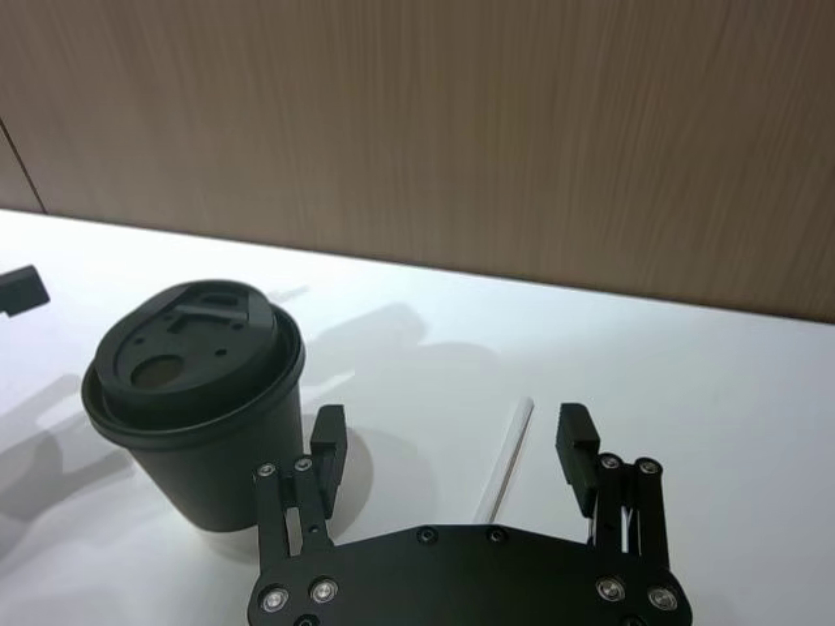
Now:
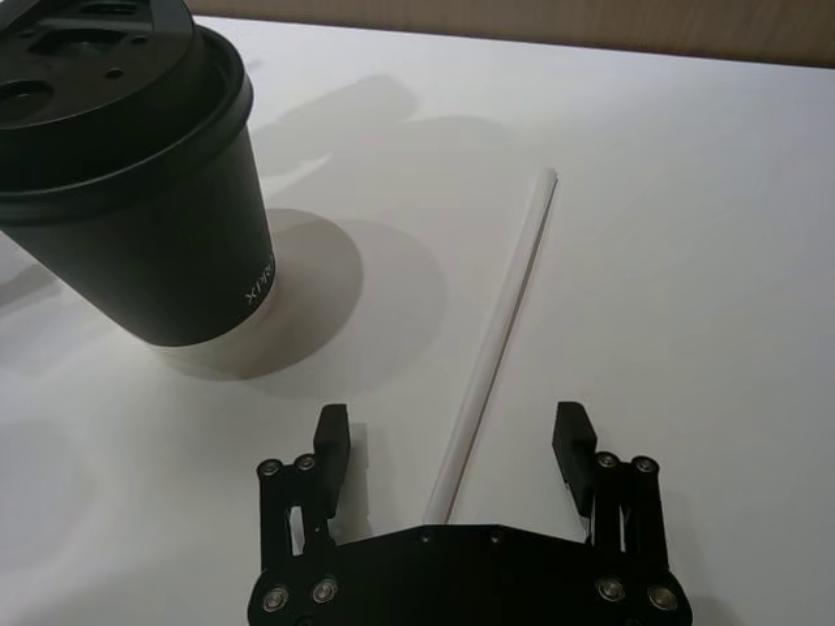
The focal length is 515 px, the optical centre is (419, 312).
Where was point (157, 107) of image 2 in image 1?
[245, 376]
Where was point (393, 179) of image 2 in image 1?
[402, 394]
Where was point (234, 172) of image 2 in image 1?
[286, 411]
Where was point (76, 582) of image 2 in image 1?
out of view
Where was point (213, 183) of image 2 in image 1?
[272, 421]
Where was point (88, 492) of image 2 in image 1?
out of view
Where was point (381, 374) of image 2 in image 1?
hidden
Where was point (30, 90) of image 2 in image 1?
[168, 359]
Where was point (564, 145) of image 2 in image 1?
[540, 371]
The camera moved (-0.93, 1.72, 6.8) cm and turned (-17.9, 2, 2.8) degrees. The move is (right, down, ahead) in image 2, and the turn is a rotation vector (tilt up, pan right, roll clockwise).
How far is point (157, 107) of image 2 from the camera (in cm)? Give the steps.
Same point in image 1: (245, 376)
Lens distortion: small
With the camera's turn undone = (245, 376) rotated by (17.9, -2, -2.8) degrees = (223, 223)
Parallax in y = 223 - 107 = 116 px
Pixels from centre = 223 - 312 = -89 px
Depth = (focal length * move down - pixels from centre * move ahead) / parallax = (515 * 1.72 - (-89) * 6.8) / 116 = (885.8 - (-605.2)) / 116 = 1491 / 116 = 12.9 cm
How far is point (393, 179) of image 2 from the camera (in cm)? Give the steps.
Same point in image 1: (402, 394)
Lens distortion: small
With the camera's turn undone = (402, 394) rotated by (17.9, -2, -2.8) degrees = (384, 233)
Parallax in y = 233 - 179 = 54 px
Pixels from centre = 233 - 312 = -79 px
Depth = (focal length * move down - pixels from centre * move ahead) / parallax = (515 * 1.72 - (-79) * 6.8) / 54 = (885.8 - (-537.2)) / 54 = 1423 / 54 = 26.4 cm
